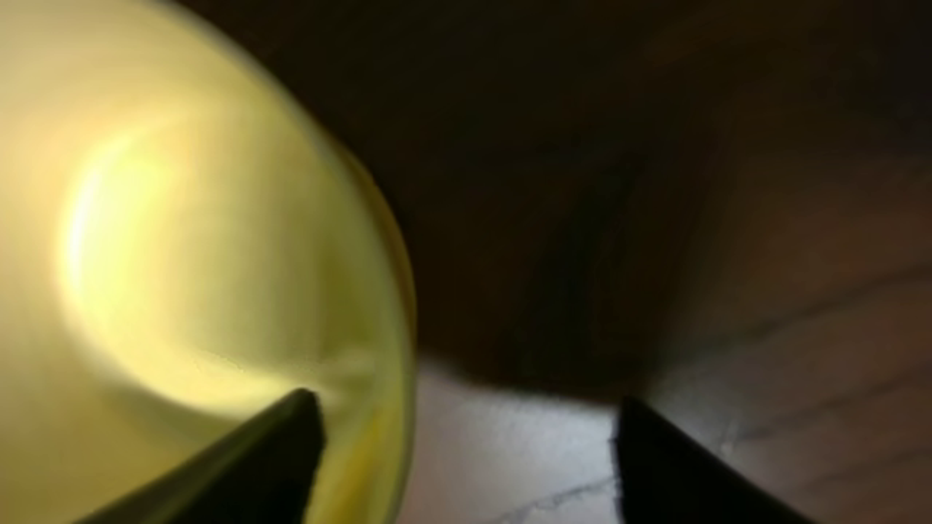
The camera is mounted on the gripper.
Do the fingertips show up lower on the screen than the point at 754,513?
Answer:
No.
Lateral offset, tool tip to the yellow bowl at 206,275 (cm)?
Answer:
7 cm left.
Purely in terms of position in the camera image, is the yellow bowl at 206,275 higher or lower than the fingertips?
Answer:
Higher.
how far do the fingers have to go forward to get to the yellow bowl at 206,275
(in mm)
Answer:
39 mm.
